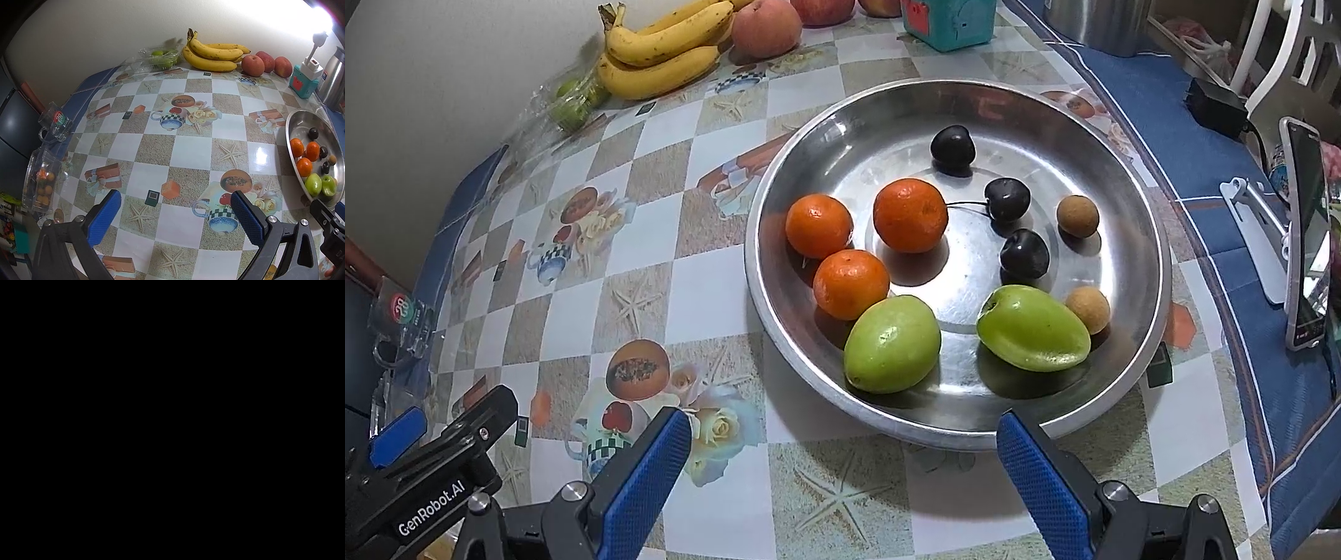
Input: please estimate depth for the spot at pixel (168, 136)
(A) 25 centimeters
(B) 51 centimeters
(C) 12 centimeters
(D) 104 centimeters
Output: A
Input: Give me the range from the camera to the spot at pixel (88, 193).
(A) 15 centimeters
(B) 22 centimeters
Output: B
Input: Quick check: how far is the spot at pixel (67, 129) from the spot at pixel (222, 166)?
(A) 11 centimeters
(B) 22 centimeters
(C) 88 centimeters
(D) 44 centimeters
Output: D
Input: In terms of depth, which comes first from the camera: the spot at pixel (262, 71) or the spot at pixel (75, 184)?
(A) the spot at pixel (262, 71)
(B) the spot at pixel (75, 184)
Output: B
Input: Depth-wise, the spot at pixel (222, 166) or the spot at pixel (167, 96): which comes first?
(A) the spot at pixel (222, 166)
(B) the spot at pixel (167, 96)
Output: A
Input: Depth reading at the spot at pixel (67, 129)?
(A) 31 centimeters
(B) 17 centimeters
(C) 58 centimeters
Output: A
